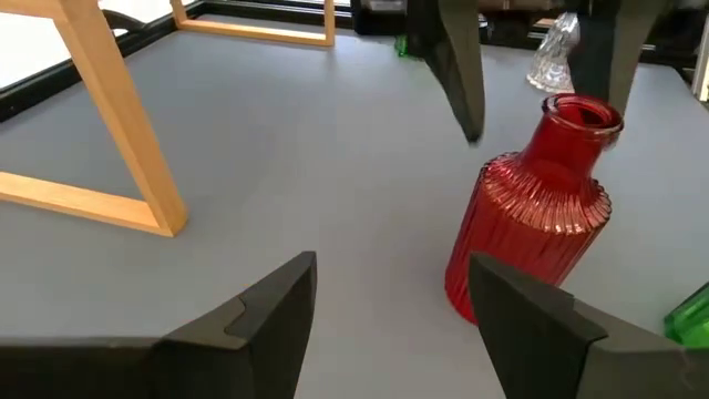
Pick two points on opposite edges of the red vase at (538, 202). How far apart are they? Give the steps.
Real span ~ 13.0 cm
Edge pixels: (457, 310), (611, 106)
Apparent span = sqrt((611 - 457)**2 + (310 - 106)**2) = 256 px
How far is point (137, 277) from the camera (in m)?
0.224
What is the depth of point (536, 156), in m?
0.148
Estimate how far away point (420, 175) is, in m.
0.307
